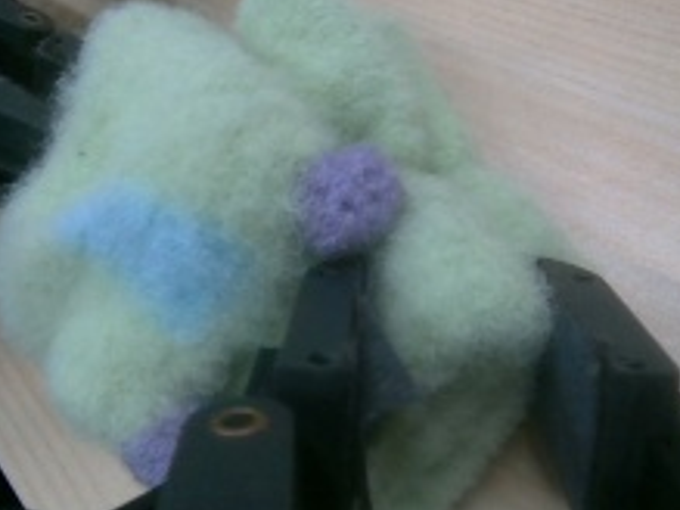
### camera to the point at [54, 471] distance pls
Around 15.6 centimeters.

### Length of the straight line joining the toy at [194, 175] and the point at [79, 508]?
Around 9.2 centimeters.

### Between the point at [414, 79] and the toy at [194, 175], which is nearer the lens?
The toy at [194, 175].

### How far is the point at [271, 424] away from the point at [495, 116]?
Around 9.6 centimeters.

